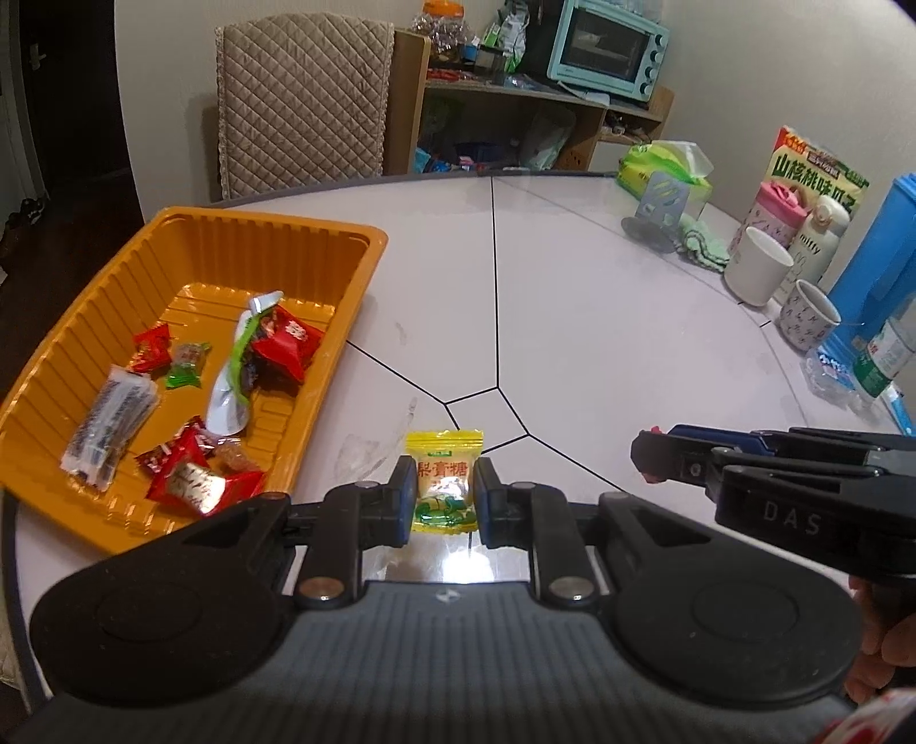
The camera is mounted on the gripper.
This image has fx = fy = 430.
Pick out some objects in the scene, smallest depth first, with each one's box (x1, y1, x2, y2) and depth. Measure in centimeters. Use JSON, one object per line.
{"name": "red candy wrapper", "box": [147, 428, 264, 516], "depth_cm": 19.4}
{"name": "red candy wrapper", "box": [135, 416, 214, 476], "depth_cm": 21.6}
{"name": "clear plastic packet", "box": [214, 438, 260, 473], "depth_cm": 22.2}
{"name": "clear plastic packet", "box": [61, 366, 159, 491], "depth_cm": 22.8}
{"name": "red candy wrapper", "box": [128, 323, 172, 373], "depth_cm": 25.9}
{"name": "red candy wrapper", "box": [251, 305, 323, 383], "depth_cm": 27.0}
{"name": "orange plastic basket", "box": [0, 208, 388, 553], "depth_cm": 33.3}
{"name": "white mug", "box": [724, 227, 793, 306], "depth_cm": 43.5}
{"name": "beige quilted chair", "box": [216, 13, 429, 199], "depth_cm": 85.5}
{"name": "teal toaster oven", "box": [520, 0, 669, 102], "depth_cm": 97.9}

